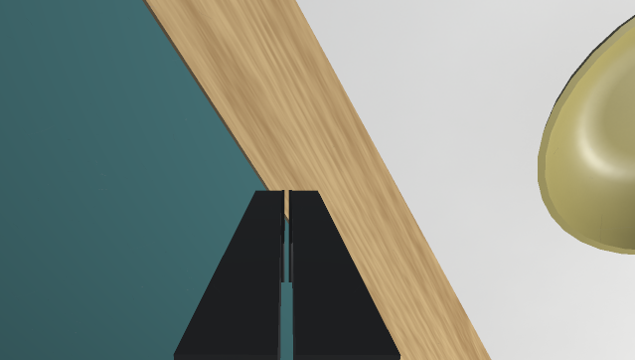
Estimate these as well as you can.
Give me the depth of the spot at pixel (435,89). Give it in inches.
about 8.9 inches
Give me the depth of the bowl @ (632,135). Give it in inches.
about 9.5 inches
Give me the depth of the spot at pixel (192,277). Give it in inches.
about 52.3 inches
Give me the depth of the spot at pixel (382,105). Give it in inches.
about 9.0 inches
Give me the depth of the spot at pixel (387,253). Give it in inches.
about 11.0 inches
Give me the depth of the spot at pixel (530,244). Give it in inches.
about 11.1 inches
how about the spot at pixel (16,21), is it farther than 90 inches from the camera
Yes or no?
no
